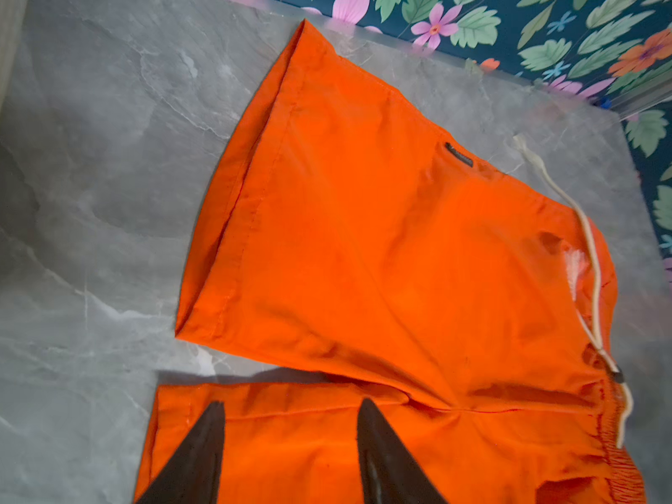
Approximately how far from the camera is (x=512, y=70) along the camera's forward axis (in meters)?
0.496

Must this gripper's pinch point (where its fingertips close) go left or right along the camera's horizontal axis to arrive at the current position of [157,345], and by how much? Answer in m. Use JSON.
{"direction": "left", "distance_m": 0.110}

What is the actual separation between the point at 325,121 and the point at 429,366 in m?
0.240

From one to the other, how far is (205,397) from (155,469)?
0.046 m

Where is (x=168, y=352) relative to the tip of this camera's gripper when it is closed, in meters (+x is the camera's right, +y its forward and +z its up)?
(-0.104, 0.091, -0.015)

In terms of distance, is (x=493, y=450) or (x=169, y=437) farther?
(x=493, y=450)

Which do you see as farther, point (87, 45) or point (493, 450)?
point (493, 450)

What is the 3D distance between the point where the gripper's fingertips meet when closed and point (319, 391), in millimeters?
131

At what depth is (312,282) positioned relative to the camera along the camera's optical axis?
23.9cm

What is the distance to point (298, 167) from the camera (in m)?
0.254

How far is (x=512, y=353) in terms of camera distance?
335 mm

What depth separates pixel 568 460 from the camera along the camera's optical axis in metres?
0.331

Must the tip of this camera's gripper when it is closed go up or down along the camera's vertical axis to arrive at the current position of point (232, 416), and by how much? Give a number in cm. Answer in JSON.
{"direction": "down", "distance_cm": 5.6}

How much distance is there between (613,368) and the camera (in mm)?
374

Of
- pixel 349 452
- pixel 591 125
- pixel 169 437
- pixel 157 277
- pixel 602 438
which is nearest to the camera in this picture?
pixel 169 437

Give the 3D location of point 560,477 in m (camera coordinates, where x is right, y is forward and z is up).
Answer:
(0.225, 0.324, -0.215)

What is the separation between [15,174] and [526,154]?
0.556 metres

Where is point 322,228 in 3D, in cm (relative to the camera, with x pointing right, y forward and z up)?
(-1.4, 25.3, 1.9)

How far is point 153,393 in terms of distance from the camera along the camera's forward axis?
174 millimetres

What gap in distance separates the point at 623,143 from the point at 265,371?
71.4 cm

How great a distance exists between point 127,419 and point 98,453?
22 millimetres

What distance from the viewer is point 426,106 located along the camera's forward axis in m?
0.367

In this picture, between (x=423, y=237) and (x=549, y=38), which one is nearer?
(x=423, y=237)

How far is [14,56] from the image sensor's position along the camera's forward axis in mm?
170

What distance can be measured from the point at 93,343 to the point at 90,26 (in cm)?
23.2

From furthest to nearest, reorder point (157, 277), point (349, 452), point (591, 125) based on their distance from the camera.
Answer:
point (591, 125)
point (349, 452)
point (157, 277)

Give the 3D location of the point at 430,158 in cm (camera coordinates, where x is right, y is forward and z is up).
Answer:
(10.3, 34.1, 9.8)
